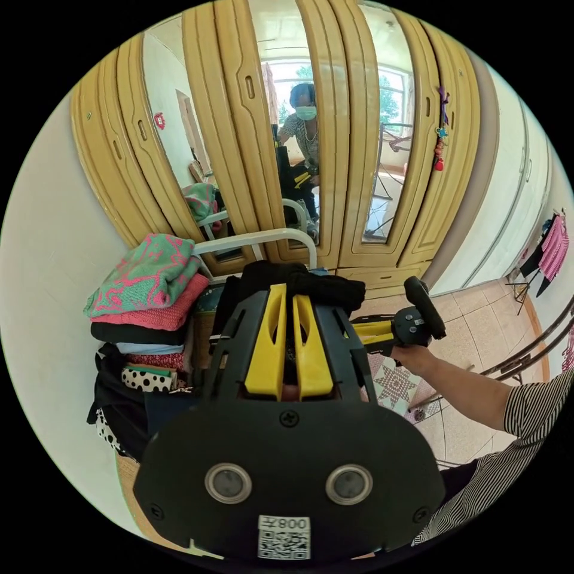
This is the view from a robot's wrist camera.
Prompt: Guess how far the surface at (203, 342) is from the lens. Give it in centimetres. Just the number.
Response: 75.8

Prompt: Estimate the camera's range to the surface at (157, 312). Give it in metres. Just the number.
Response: 0.473

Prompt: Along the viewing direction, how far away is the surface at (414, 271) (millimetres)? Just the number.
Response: 1341

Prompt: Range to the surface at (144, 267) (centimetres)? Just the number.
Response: 42.0

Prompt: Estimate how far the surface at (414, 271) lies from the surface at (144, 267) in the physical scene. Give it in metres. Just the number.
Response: 1.900

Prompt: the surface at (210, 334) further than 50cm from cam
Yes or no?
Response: Yes

